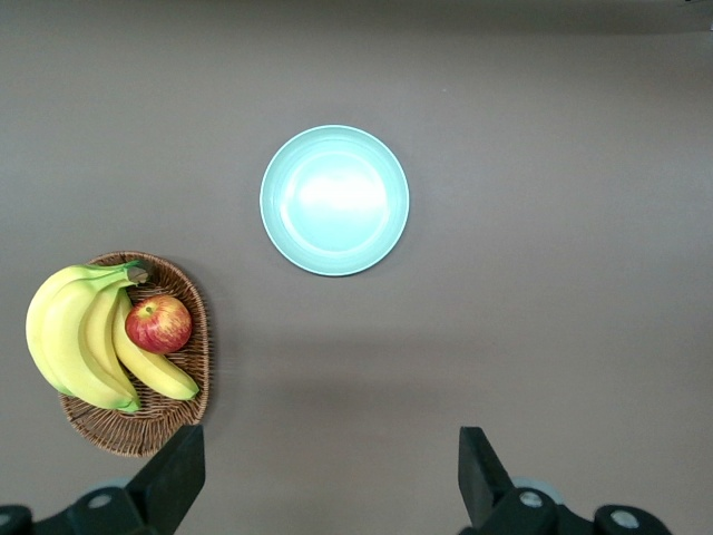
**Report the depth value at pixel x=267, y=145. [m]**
Around 0.59 m

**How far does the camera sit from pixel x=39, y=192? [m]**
Around 0.59 m

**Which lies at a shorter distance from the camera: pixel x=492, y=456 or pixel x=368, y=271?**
Pixel x=492, y=456

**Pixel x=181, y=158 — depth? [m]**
Around 0.59 m

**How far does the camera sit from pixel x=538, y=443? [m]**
Around 0.61 m

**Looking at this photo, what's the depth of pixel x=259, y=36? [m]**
Around 0.58 m

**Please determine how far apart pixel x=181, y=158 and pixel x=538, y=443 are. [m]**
Around 0.64 m

